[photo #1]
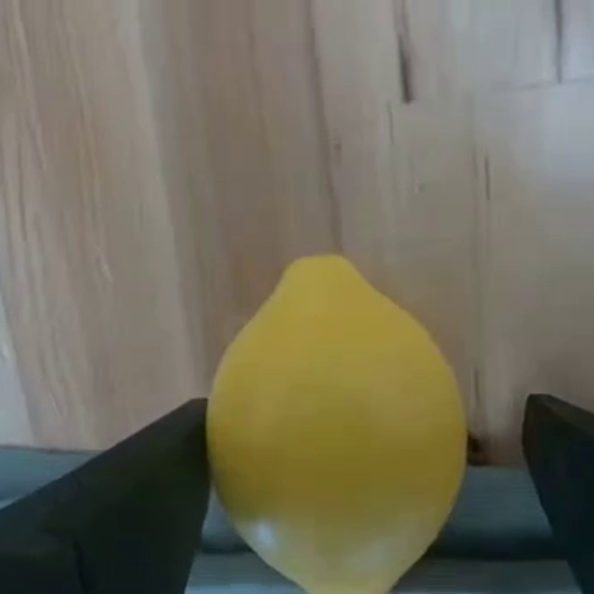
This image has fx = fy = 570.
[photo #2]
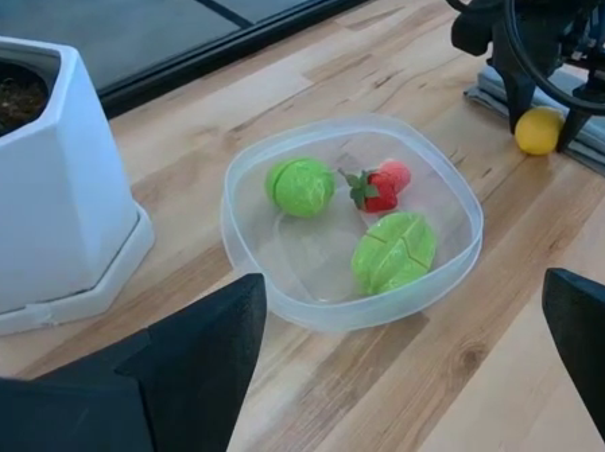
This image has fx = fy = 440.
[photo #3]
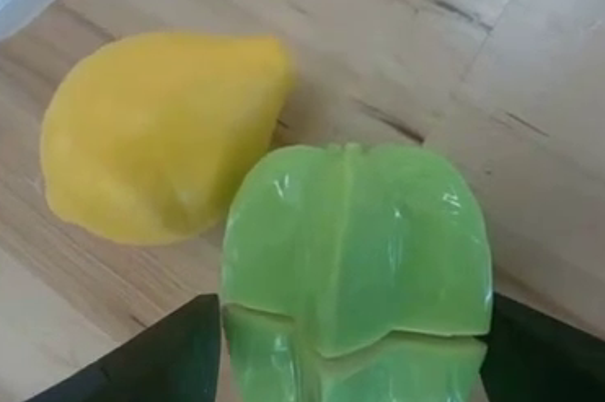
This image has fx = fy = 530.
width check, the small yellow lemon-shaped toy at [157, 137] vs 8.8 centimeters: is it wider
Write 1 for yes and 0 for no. 0
